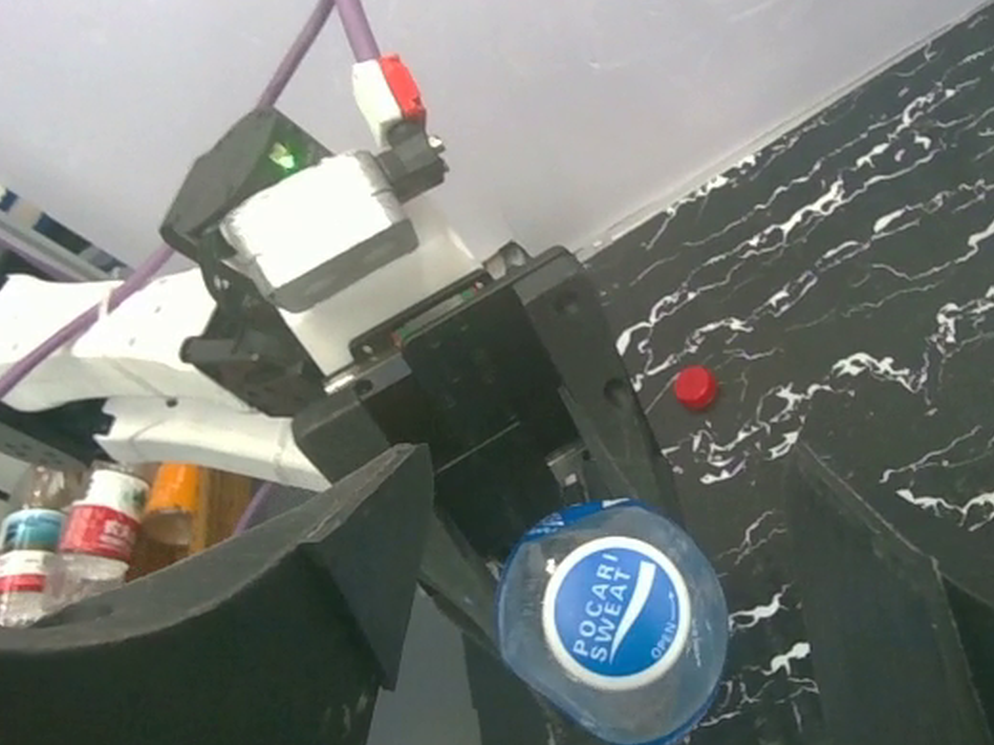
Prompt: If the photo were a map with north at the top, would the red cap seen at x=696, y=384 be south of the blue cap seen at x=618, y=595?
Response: No.

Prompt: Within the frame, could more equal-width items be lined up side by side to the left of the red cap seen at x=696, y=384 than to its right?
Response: Yes.

